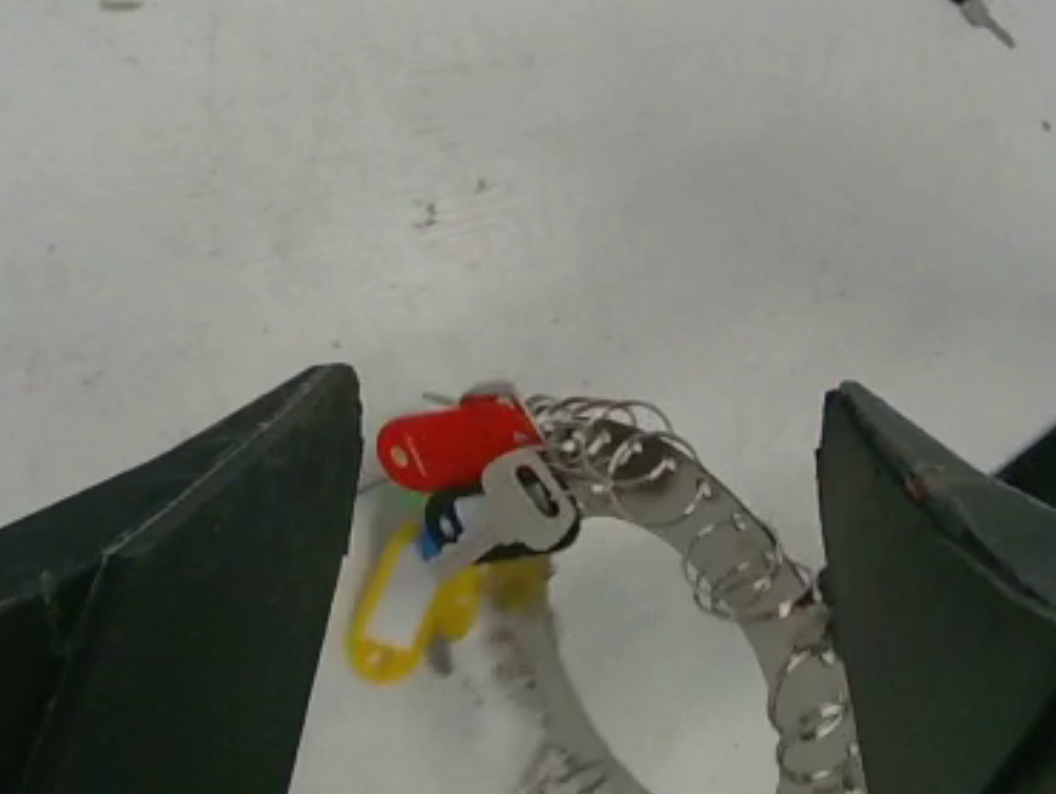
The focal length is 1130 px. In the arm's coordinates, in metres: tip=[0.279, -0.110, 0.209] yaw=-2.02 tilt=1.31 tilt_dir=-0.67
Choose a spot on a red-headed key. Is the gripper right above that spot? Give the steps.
Red-headed key: pixel (435, 449)
Spot straight below the gripper: (135, 529)
Offset right in the picture ≈ 0.062 m
Offset up in the picture ≈ 0.023 m
Picture right, in the arm's axes = (cos(yaw), sin(yaw)) = (cos(-2.02), sin(-2.02)) = (-0.434, -0.901)
Picture up, in the arm's axes = (-sin(yaw), cos(yaw)) = (0.901, -0.434)
Move = offset right * picture right + offset up * picture up = 0.062 * (-0.434, -0.901) + 0.023 * (0.901, -0.434) = (-0.006, -0.066) m
New position = tip + move = (0.279, -0.110) + (-0.006, -0.066) = (0.273, -0.176) m
Length of the move = sqrt((-0.006)^2 + (-0.066)^2) = 0.066 m
Lined up (within 0.02 m)? 0.066 >= 0.02, so no
